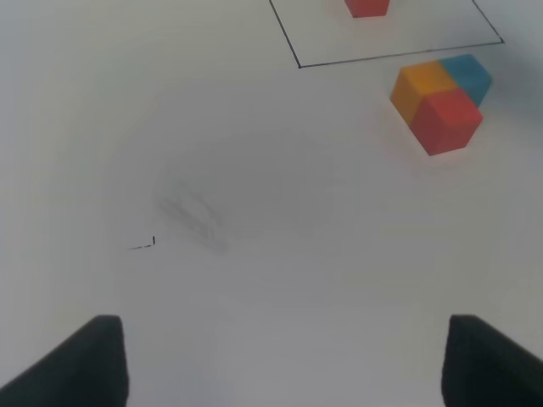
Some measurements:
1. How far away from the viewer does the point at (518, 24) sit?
0.57 m
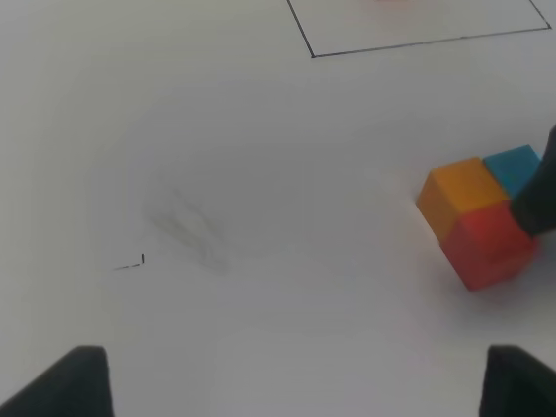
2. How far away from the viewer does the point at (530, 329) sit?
0.38 m
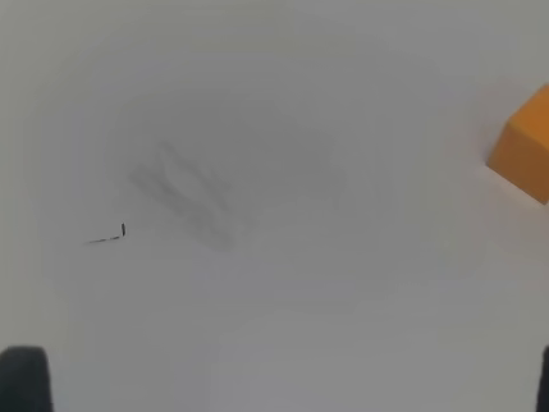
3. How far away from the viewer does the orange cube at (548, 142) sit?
0.38 m
